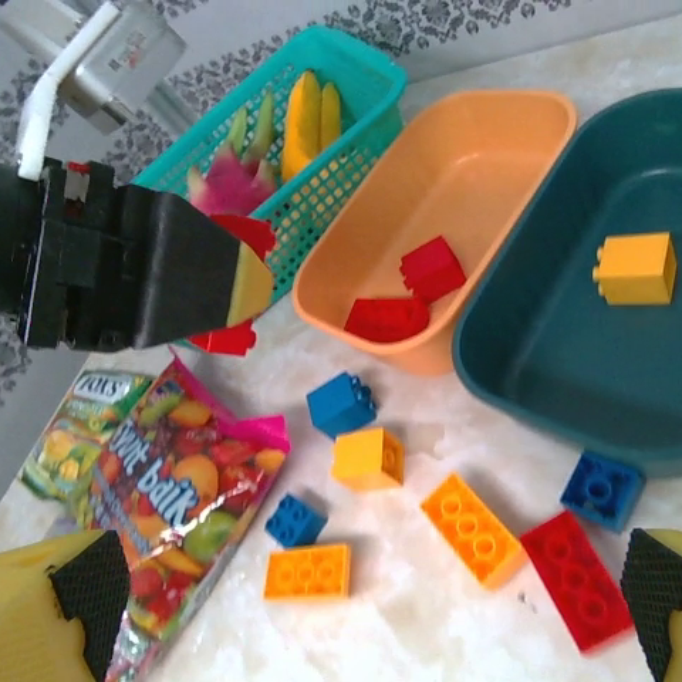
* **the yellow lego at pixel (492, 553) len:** 0.066 metres
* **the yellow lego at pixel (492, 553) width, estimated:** 0.030 metres
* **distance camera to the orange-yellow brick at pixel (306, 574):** 0.368 metres
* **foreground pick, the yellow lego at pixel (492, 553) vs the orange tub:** the yellow lego
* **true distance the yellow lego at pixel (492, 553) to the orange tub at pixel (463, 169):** 0.350 metres
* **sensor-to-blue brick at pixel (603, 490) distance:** 0.304 metres
